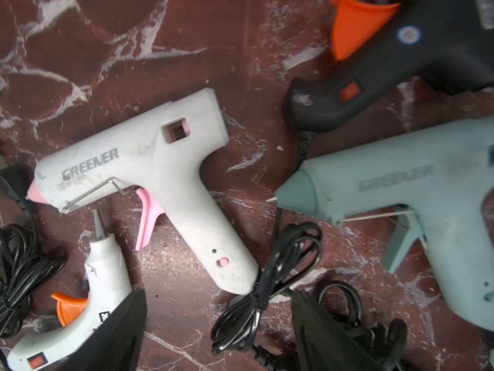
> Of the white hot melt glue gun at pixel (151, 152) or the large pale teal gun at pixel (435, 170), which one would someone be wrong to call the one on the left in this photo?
the large pale teal gun
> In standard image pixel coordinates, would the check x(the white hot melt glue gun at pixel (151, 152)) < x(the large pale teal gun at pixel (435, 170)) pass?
yes
